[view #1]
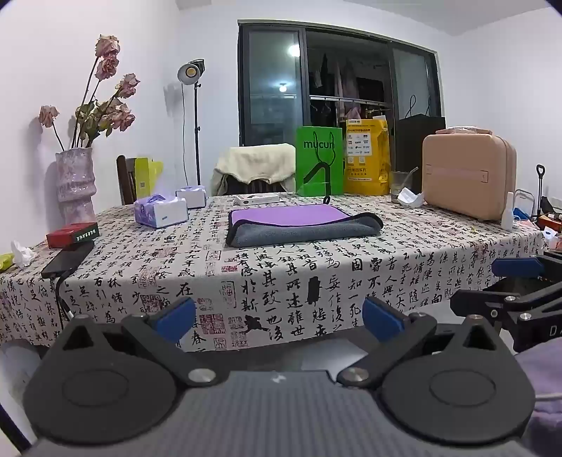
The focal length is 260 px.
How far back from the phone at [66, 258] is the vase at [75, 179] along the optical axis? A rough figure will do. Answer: Approx. 20 centimeters.
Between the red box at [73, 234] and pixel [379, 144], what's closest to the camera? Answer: The red box at [73, 234].
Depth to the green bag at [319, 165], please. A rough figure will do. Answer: Approx. 96 centimeters.
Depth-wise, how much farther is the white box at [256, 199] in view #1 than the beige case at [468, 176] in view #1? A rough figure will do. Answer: Approx. 28 centimeters.
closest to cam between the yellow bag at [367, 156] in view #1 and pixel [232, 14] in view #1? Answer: The yellow bag at [367, 156] in view #1.
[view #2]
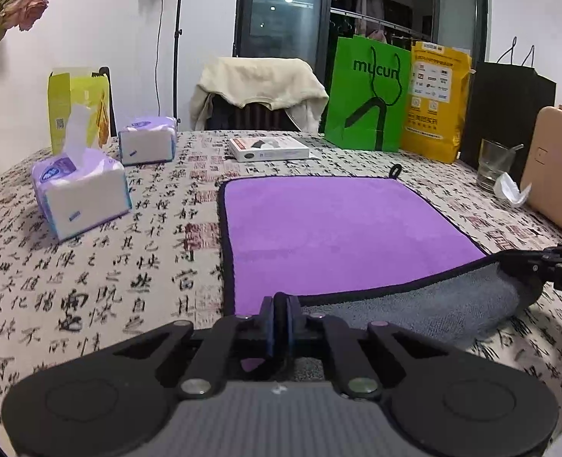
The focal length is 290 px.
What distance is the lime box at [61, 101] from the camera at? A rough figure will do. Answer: Approx. 33 centimeters.
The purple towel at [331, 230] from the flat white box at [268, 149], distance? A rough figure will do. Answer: Approx. 25 centimeters.
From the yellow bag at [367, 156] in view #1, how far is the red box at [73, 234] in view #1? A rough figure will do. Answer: Approx. 99 centimeters.
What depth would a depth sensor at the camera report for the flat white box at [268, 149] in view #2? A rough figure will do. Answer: Approx. 48 centimeters.
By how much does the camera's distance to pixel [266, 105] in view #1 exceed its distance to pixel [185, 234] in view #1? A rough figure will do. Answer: Approx. 179 centimeters.
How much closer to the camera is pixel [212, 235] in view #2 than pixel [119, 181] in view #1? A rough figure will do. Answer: 78 centimeters.
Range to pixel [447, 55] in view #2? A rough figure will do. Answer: Approx. 51 centimeters.
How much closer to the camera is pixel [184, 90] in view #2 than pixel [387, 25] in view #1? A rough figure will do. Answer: 49 centimeters.
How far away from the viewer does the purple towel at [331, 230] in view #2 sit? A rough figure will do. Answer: Approx. 29 centimeters.
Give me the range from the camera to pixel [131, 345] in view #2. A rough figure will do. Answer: Approx. 7 centimeters.
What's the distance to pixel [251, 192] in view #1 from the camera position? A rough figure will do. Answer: Approx. 179 centimeters.
